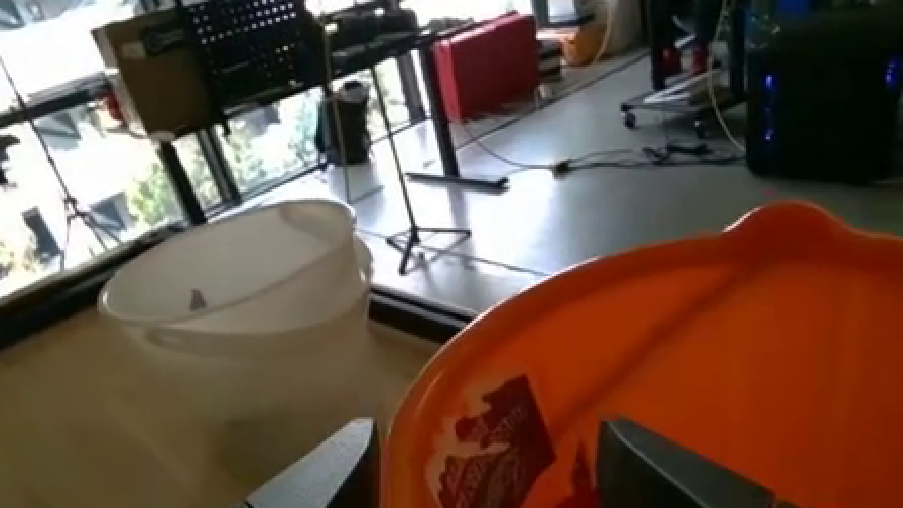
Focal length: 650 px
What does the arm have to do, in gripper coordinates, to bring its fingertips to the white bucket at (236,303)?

left: 10.6 cm, then down: 4.0 cm, then forward: 19.8 cm

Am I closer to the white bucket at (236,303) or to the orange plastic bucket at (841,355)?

orange plastic bucket

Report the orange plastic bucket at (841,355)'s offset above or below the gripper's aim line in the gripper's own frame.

down: 2.1 cm

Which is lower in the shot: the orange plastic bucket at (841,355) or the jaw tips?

the jaw tips

